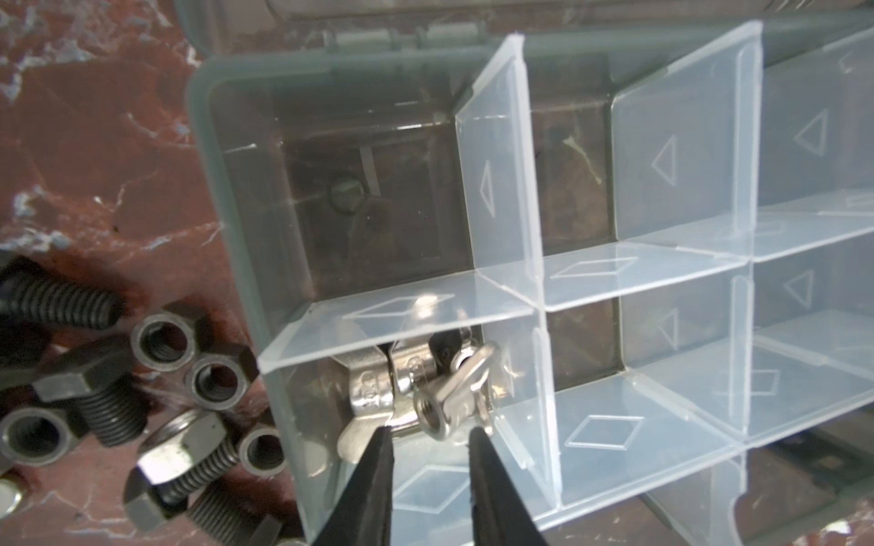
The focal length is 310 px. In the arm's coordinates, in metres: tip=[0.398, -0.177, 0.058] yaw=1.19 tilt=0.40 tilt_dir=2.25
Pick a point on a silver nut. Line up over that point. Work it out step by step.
Silver nut: pixel (183, 442)
Spot straight below the gripper: (421, 411)
Gap right in the picture ≈ -0.081 m
Gap up in the picture ≈ -0.005 m
Picture right, in the arm's axes = (cos(yaw), sin(yaw)) = (cos(1.19), sin(1.19)) = (0.372, 0.928)
Picture up, in the arm's axes = (-sin(yaw), cos(yaw)) = (-0.928, 0.372)
Move = gap right * picture right + gap up * picture up = -0.081 * (0.372, 0.928) + (-0.005) * (-0.928, 0.372) = (-0.025, -0.077) m
Target = tip + move = (0.398, -0.177) + (-0.025, -0.077) = (0.373, -0.254) m
Distance to move = sqrt((-0.025)^2 + (-0.077)^2) = 0.081 m
Lined up already (within 0.02 m)? 0.081 >= 0.02, so no
